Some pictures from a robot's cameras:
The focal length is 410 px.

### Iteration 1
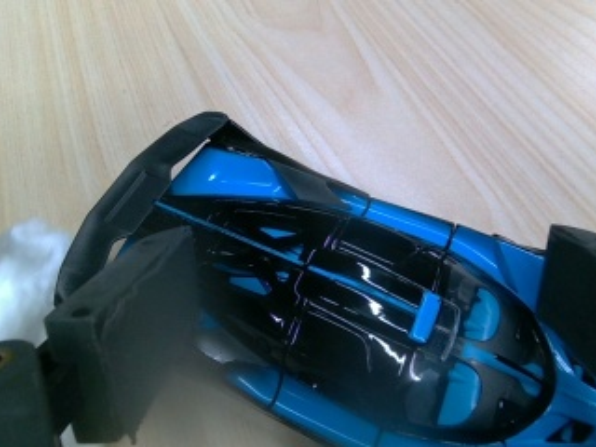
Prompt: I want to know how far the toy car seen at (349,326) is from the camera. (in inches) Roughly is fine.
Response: 3 inches


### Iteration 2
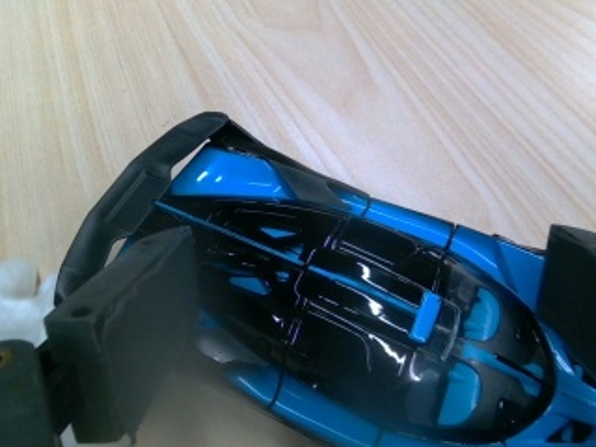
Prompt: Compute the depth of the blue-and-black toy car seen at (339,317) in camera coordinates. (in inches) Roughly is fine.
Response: 3 inches

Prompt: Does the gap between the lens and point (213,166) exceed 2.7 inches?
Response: Yes

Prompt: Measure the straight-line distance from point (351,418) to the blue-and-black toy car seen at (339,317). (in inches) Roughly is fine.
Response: 1 inch

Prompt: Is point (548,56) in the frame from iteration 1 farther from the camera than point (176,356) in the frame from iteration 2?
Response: Yes

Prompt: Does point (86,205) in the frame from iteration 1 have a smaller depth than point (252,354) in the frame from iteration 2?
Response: No

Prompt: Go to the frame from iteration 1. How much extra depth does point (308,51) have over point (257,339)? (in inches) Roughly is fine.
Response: 4 inches

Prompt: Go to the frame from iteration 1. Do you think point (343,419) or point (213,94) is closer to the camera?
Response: Point (343,419)

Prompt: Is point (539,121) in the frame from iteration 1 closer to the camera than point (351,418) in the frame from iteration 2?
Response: No

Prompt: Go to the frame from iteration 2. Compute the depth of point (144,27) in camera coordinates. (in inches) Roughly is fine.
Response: 8 inches

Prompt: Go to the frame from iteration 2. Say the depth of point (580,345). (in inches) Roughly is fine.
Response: 3 inches

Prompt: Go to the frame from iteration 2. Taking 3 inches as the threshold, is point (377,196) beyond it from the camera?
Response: Yes

